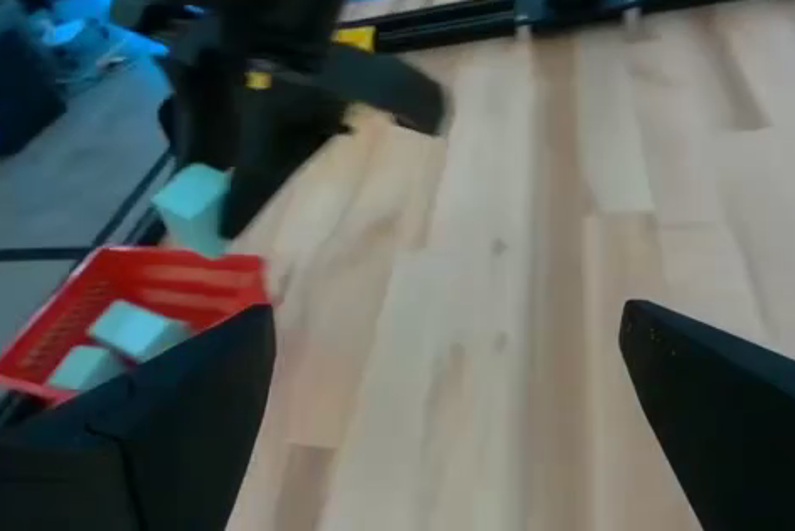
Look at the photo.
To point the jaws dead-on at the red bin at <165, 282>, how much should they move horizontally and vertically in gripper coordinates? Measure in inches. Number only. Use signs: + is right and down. (-7.0, 4.4)
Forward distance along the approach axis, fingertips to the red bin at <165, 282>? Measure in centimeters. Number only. 25.8
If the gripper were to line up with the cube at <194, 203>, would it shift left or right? left
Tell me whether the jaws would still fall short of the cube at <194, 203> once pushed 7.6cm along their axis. Yes.
